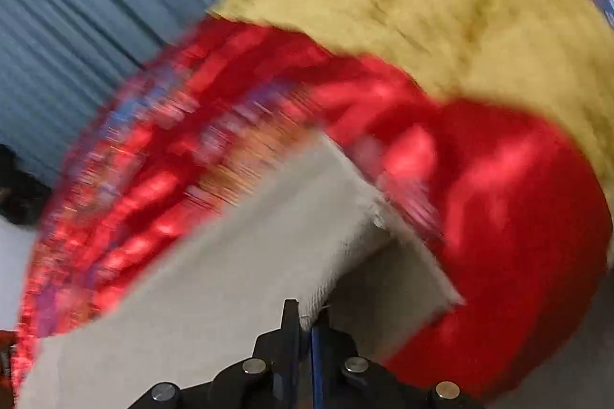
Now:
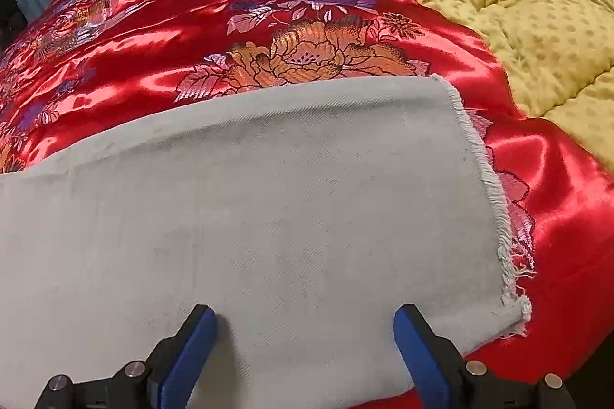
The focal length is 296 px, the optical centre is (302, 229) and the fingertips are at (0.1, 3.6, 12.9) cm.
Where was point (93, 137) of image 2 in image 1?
[146, 280]
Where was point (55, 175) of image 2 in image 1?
[128, 312]
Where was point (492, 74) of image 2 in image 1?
[397, 89]
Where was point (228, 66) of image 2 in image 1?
[206, 197]
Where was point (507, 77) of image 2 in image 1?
[412, 77]
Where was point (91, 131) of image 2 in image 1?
[143, 276]
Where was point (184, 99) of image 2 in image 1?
[189, 232]
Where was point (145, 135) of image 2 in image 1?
[170, 269]
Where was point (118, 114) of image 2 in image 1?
[153, 258]
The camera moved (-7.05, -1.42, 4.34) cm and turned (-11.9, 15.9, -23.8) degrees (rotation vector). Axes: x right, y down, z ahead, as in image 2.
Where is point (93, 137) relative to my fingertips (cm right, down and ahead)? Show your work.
Same point in image 1: (146, 280)
Lens distortion: too large to triangulate
Depth ≈ 14.2 cm
Right of the camera ≈ -12.8 cm
Down from the camera ≈ -5.6 cm
From the fingertips = (right, down, depth) - fingertips = (-12.8, -5.6, 14.2) - (0.1, 3.6, 12.9) = (-12.9, -9.2, 1.3) cm
Would closing now pinch that exact spot? no
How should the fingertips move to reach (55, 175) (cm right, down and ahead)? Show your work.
Same point in image 1: (128, 312)
Lens distortion: too large to triangulate
Depth ≈ 13.6 cm
Right of the camera ≈ -15.6 cm
Down from the camera ≈ -3.4 cm
From the fingertips = (right, down, depth) - fingertips = (-15.6, -3.4, 13.6) - (0.1, 3.6, 12.9) = (-15.7, -7.0, 0.7) cm
Would closing now pinch that exact spot? no
